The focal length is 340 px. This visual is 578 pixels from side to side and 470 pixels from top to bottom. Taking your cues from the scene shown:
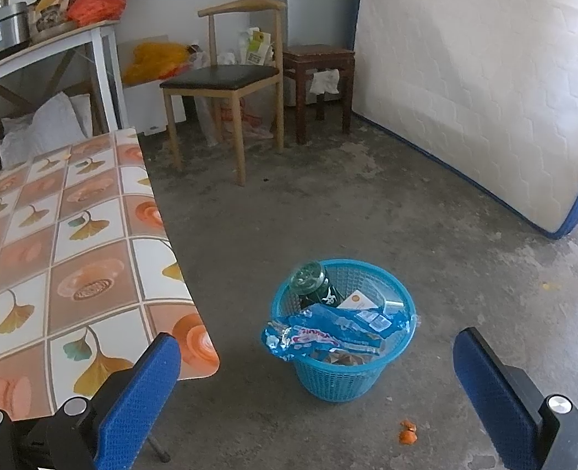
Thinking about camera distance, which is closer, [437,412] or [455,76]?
[437,412]

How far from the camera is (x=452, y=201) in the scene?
117.6 cm

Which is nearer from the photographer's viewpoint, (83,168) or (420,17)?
(83,168)

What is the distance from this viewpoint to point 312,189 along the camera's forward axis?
1.259 metres

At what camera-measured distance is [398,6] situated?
4.309 feet

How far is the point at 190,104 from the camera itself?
176.3 centimetres

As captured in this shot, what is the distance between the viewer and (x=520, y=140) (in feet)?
3.254

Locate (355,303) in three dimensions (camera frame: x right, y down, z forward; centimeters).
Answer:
(11.9, 12.3, 58.8)

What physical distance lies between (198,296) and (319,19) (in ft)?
5.460

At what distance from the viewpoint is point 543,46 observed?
77.7 centimetres

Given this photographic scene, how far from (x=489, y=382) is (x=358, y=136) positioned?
5.530 ft

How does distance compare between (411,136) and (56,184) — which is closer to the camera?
(56,184)

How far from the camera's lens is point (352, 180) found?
1300 millimetres

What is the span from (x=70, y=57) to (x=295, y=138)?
1379 mm

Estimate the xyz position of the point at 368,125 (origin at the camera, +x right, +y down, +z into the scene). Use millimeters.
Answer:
(432, -607, 1767)

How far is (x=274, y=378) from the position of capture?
2.223ft

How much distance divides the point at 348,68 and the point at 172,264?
141.5cm
